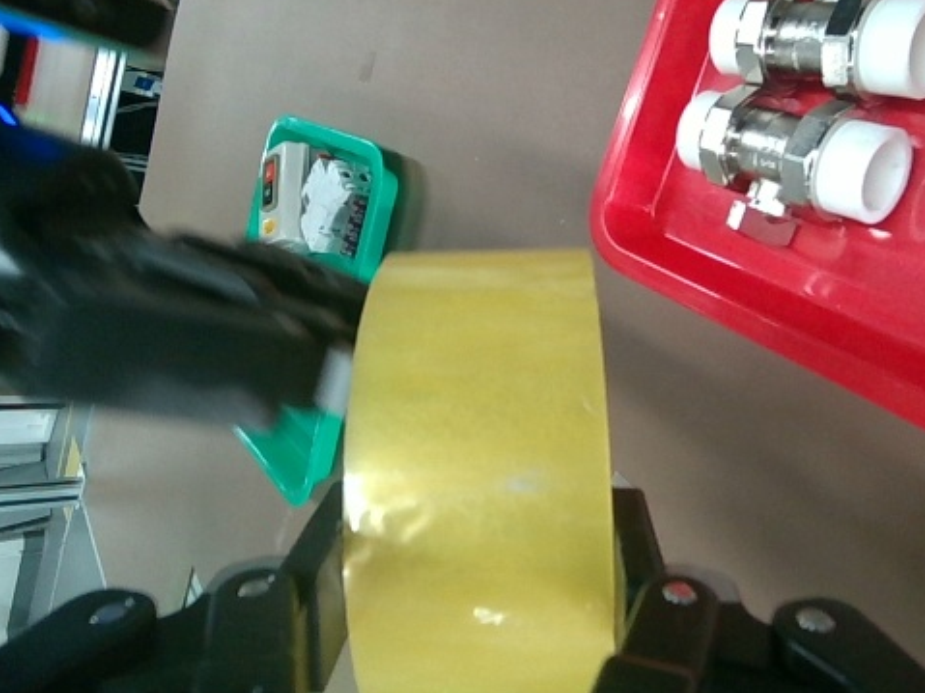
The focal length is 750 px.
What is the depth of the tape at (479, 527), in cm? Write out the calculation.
True size ≈ 4.7 cm
Edges: (344, 483), (609, 483)
Size in pixels = 609 − 344 = 265 px
Depth = focal length × true size ÷ size in pixels = 750 × 4.7 ÷ 265 = 13.3 cm
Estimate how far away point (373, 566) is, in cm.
12.9
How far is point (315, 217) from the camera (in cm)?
67.7
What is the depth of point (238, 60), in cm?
98.8
